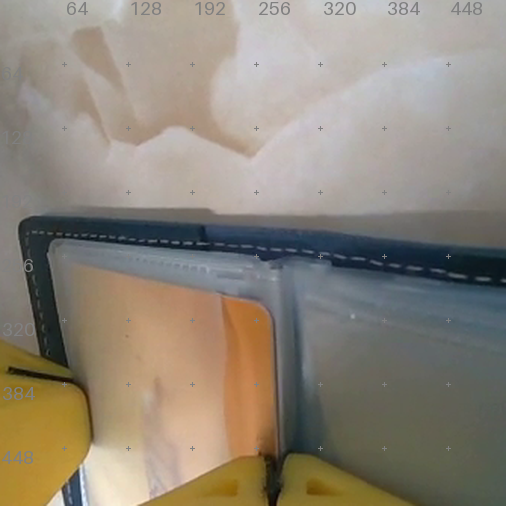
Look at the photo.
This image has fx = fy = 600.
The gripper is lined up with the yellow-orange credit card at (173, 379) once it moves 1.8 centimetres to the left and 0.8 centimetres up.
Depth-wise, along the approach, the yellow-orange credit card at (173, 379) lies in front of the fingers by 1.7 centimetres.
